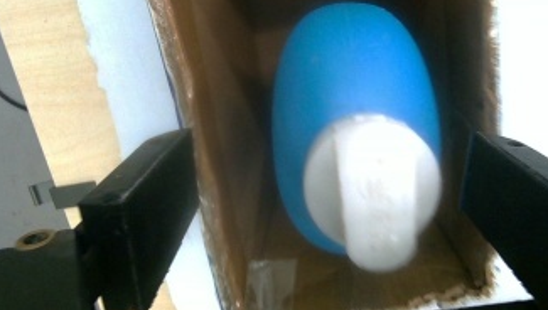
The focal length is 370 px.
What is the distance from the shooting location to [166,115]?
294mm

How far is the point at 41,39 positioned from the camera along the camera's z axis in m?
0.30

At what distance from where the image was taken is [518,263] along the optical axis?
0.08 metres

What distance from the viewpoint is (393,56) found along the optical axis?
105 millimetres

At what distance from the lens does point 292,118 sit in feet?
0.34

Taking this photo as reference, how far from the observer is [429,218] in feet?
0.28

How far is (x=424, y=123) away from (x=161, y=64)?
0.756 ft

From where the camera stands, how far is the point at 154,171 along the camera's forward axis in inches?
3.14

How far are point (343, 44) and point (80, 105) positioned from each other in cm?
27.7

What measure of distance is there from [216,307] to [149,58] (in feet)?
0.73

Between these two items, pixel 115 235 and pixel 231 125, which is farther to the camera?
pixel 231 125

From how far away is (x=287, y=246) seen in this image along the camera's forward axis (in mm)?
162

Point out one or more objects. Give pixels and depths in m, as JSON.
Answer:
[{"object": "blue bottle", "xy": [358, 132], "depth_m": 0.081}]

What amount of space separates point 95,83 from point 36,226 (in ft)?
3.28

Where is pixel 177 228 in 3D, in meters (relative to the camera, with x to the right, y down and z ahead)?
(-0.024, 0.018, 0.092)

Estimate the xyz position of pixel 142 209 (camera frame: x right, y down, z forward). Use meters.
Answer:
(-0.026, 0.011, 0.075)

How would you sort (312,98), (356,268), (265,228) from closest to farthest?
(312,98) → (356,268) → (265,228)

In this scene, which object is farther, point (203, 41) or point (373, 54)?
point (203, 41)
